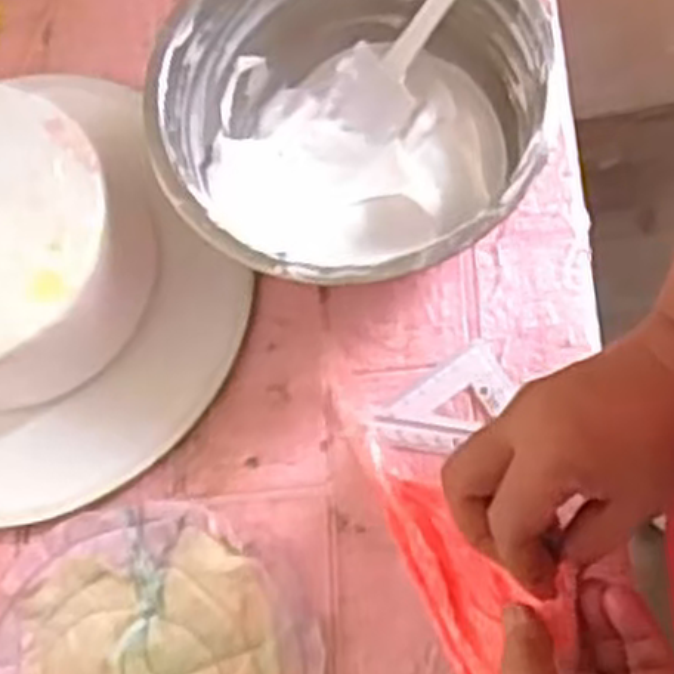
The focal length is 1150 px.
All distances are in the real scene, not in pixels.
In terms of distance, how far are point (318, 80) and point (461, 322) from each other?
15.5 cm

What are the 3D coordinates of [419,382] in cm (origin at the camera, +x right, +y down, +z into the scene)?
(4.3, 2.3, 59.3)

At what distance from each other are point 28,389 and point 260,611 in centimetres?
16.7

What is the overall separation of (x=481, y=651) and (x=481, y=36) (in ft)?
0.994

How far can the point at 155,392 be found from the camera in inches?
24.29

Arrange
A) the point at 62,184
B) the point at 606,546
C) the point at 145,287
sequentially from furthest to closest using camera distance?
the point at 145,287 → the point at 62,184 → the point at 606,546

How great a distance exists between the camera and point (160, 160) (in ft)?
1.772

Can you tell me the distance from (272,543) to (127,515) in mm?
74

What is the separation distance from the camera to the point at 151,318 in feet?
2.048

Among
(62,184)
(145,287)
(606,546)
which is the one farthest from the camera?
(145,287)

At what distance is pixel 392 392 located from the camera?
59.6 cm

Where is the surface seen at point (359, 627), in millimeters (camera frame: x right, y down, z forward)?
(12, 138, 570)

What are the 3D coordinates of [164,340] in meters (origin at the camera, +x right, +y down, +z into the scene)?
(-0.089, 0.001, 0.622)

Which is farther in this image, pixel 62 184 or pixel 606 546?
pixel 62 184

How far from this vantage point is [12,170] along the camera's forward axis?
1.854 ft

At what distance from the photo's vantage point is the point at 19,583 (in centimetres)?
59.7

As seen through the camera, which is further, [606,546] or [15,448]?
[15,448]

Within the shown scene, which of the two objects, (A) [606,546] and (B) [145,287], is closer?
(A) [606,546]

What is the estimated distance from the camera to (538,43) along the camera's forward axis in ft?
1.717

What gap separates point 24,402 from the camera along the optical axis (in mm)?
617

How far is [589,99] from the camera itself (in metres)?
1.305

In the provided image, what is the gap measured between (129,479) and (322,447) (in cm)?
9.9
